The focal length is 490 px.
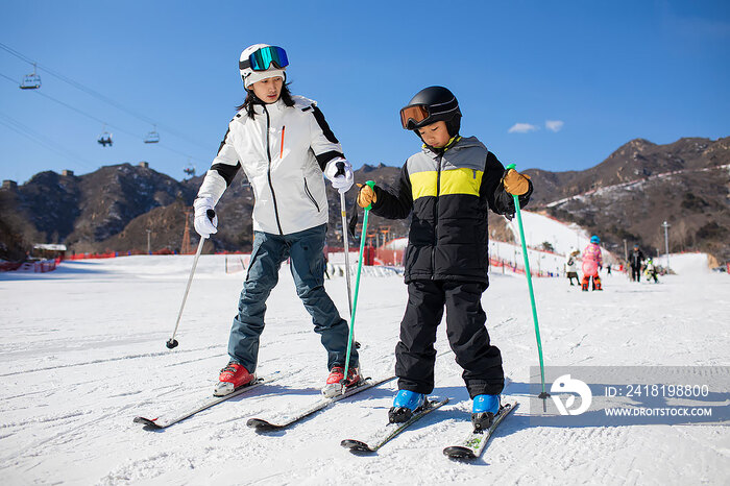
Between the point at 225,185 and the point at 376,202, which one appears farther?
the point at 225,185

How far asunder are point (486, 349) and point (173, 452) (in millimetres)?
1310

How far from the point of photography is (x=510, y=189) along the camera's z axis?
215cm

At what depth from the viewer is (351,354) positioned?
8.74ft

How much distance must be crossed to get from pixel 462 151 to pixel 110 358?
2.82 meters

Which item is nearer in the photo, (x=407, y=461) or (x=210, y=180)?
(x=407, y=461)

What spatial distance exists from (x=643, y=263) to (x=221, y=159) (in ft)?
69.3

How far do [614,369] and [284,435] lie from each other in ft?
7.00

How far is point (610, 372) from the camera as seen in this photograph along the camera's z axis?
291cm

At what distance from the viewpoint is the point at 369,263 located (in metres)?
27.9

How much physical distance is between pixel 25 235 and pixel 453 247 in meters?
53.9

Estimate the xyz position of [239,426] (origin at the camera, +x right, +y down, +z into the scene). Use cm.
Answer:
(-53, 76, 203)

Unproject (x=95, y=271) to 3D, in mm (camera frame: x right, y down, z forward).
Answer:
(-14665, 1560, 26469)

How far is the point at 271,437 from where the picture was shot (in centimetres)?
189

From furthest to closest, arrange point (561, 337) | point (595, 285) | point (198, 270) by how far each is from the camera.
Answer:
point (198, 270), point (595, 285), point (561, 337)

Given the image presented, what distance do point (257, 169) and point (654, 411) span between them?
2317mm

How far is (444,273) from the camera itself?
7.14 feet

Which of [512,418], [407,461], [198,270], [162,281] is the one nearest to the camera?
[407,461]

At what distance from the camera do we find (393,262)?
34031 millimetres

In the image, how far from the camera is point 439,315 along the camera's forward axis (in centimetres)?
231

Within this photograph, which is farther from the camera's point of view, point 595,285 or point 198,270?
point 198,270

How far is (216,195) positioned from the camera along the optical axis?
2861 mm

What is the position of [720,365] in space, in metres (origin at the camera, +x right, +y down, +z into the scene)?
(2.22, 0.77, 3.05)
